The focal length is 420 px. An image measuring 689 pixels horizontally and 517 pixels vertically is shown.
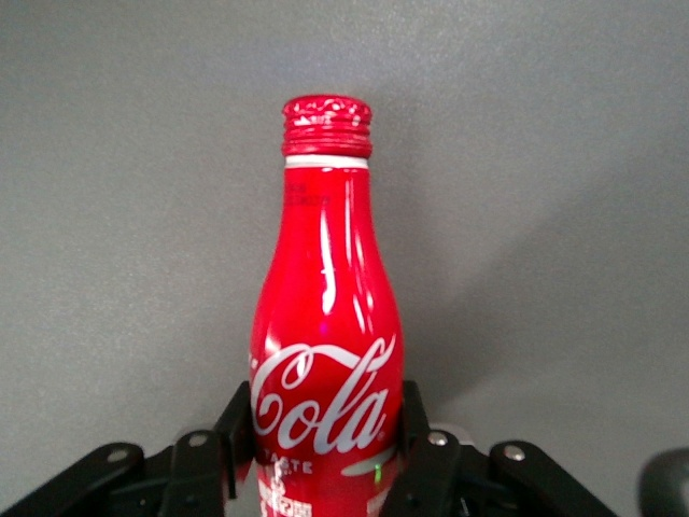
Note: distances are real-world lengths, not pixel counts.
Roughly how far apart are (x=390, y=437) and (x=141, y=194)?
0.415 feet

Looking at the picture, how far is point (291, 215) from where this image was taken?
0.123 meters

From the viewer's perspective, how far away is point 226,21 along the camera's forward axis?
0.492ft

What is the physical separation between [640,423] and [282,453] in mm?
146

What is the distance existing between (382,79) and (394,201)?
1.77 inches

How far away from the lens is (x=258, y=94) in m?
0.153

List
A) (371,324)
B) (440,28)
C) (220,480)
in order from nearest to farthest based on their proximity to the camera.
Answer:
1. (220,480)
2. (371,324)
3. (440,28)

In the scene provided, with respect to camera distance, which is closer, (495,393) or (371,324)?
(371,324)

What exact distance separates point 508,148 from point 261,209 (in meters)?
0.096

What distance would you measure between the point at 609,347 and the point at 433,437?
0.331 ft

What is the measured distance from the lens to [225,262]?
0.532 feet

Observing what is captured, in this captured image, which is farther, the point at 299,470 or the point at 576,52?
the point at 576,52

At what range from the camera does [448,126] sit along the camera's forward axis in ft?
0.504

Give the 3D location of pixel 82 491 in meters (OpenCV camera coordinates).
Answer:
(-0.057, 0.050, 0.088)

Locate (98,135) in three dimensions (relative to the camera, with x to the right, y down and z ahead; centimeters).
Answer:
(-9.5, -4.7, 15.6)

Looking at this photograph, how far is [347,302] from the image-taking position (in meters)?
0.118

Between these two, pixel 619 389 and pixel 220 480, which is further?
pixel 619 389

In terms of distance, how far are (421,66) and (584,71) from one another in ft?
0.195

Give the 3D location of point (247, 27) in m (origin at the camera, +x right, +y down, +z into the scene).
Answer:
(-0.037, -0.084, 0.150)

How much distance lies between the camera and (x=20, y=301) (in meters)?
0.165

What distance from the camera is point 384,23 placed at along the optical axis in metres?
0.149

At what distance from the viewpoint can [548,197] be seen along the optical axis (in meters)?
0.156

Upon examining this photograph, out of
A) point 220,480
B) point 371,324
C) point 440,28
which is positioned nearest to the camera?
point 220,480
